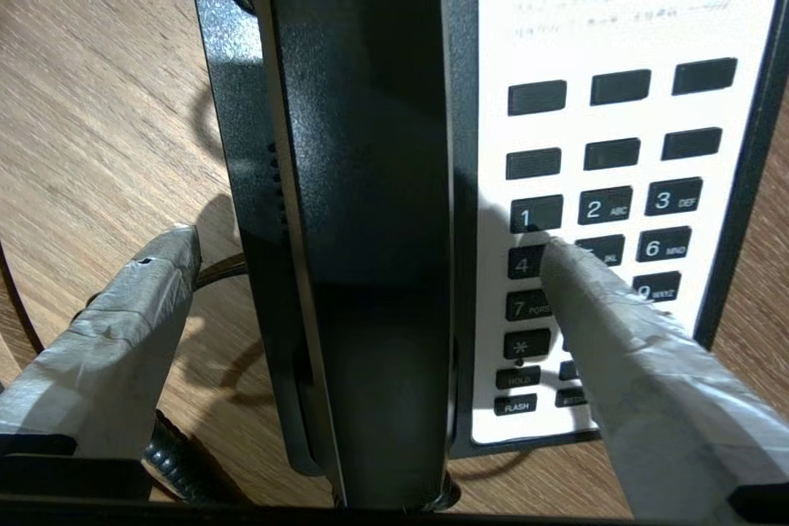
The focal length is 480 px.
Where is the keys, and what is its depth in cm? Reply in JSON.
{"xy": [596, 212], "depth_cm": 14.0}
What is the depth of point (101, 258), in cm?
18.9
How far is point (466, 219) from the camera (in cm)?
13.8
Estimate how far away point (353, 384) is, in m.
0.112
